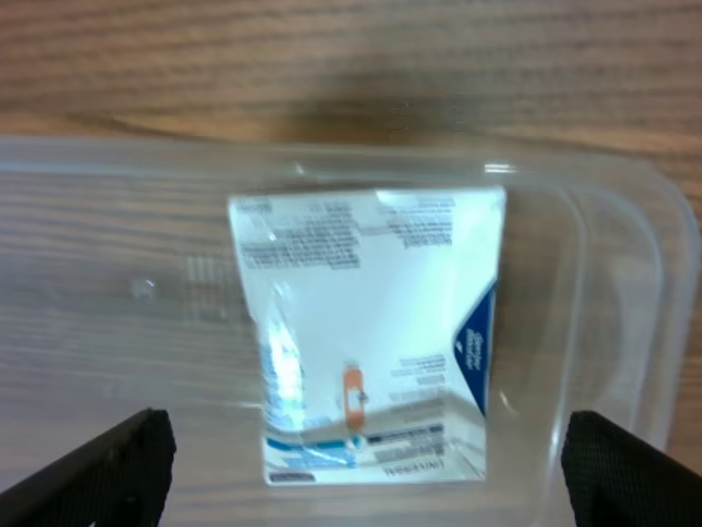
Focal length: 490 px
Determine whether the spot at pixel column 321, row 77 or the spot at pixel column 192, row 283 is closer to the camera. The spot at pixel column 321, row 77.
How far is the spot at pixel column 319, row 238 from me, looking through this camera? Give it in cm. ~14.4 cm.
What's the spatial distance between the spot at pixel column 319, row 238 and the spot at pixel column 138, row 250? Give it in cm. ~9.9 cm.
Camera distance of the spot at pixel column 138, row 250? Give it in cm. ~20.3 cm.
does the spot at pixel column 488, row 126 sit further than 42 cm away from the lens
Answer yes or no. No.
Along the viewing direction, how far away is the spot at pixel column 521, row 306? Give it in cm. ~19.8 cm.
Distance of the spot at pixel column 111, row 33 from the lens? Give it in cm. ~17.9 cm.
